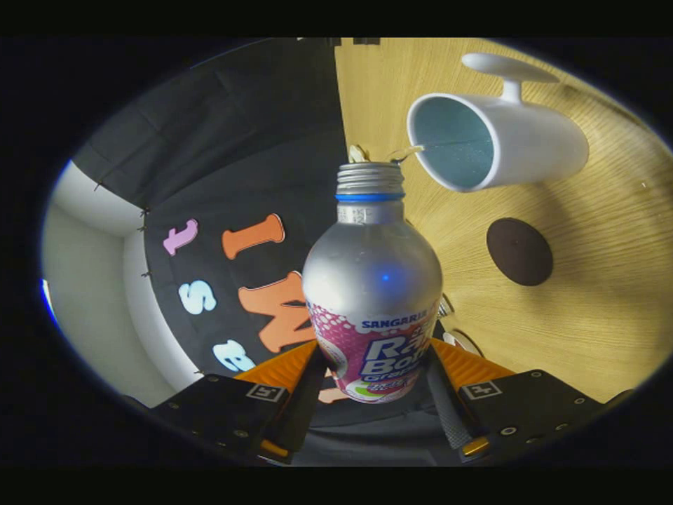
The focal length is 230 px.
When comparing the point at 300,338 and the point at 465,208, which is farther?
the point at 300,338

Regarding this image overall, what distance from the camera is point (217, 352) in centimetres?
75.5

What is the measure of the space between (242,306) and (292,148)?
69.6cm

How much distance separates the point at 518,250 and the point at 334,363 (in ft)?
0.629

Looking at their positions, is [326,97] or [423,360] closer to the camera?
[423,360]

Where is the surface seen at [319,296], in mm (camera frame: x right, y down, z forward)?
(-7, 20, 92)

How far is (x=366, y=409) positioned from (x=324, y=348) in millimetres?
863

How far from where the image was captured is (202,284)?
0.780 metres

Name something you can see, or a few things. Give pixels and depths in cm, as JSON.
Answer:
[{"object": "bottle", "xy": [371, 280], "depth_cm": 8.3}, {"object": "cup", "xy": [515, 140], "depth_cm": 6.6}]

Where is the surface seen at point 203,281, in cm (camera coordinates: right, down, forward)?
(-52.1, 12.1, 78.1)

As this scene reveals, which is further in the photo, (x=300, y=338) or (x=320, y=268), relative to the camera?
(x=300, y=338)

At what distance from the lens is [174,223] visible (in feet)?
2.639

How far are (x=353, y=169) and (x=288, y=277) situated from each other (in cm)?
72.5

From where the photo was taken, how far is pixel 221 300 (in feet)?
2.539

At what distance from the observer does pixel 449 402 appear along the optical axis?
2.58 inches

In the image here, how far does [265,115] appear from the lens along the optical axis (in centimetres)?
62.7

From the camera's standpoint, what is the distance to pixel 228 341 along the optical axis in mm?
761

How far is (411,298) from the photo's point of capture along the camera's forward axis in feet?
0.274
